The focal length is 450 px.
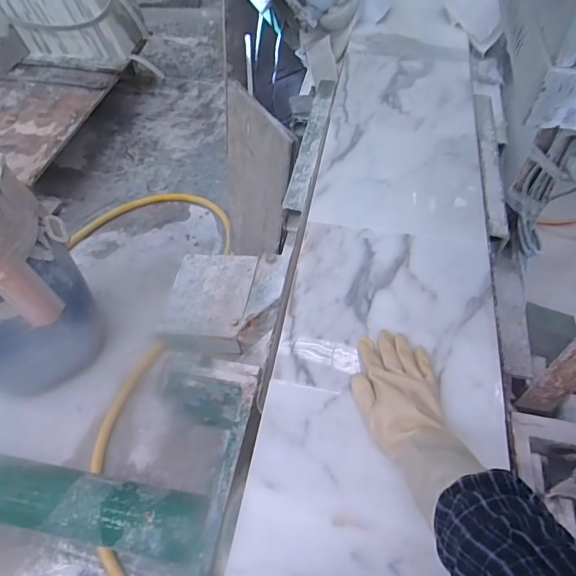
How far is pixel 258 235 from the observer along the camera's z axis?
1374mm

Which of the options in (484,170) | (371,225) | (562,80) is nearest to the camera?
(562,80)

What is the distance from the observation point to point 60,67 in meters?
2.046

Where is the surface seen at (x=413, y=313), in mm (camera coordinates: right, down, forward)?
(185, 37, 667)

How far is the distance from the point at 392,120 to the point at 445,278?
1.372 feet

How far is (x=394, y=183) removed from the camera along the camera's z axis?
0.832 m

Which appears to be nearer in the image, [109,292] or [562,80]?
[562,80]

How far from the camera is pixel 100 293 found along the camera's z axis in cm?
163.7

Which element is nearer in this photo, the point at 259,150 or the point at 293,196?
the point at 293,196

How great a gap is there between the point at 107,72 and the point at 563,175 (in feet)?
6.442

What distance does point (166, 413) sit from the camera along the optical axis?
4.383ft

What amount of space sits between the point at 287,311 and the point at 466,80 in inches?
29.09

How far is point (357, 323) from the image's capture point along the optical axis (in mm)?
664

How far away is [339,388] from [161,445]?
89.2 cm

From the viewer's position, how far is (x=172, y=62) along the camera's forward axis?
2378 mm

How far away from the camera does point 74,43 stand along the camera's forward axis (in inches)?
80.49

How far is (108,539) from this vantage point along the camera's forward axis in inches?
23.99

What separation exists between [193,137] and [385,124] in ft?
4.449

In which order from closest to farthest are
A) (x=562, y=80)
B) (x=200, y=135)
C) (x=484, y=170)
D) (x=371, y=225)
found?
1. (x=562, y=80)
2. (x=371, y=225)
3. (x=484, y=170)
4. (x=200, y=135)

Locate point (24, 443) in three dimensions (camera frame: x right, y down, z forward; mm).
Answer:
(-754, 446, 1297)

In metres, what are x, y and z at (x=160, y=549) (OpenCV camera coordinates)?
(-0.170, 0.349, 0.604)

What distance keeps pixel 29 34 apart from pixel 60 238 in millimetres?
1437

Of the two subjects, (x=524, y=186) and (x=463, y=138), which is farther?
(x=463, y=138)
